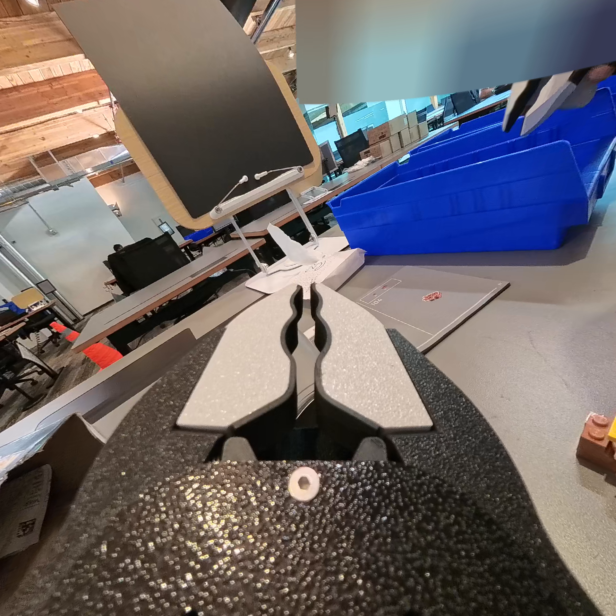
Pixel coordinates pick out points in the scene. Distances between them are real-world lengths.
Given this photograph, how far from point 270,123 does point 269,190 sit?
136mm

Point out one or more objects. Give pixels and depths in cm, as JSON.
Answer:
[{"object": "grey board", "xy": [433, 303], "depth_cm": 26.1}]

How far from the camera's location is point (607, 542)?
10.1 cm

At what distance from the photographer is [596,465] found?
12.0 cm

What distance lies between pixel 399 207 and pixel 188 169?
1.266ft

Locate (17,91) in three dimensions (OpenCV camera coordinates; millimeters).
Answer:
(-4005, -2988, 3563)

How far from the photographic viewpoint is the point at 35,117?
371.0cm

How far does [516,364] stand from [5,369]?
492.8 centimetres

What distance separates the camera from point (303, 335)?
11.80 inches

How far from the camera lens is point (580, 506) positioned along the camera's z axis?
0.11 m

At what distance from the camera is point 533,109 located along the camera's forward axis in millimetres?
298

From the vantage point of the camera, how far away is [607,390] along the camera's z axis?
14.3cm

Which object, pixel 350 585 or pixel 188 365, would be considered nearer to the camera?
pixel 350 585

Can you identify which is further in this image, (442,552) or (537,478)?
(537,478)

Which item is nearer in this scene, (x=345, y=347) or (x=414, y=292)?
(x=345, y=347)

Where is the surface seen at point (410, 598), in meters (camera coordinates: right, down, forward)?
(0.015, 0.042, 0.037)

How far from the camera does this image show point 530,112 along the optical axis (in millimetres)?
300

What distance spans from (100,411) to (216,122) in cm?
52.4
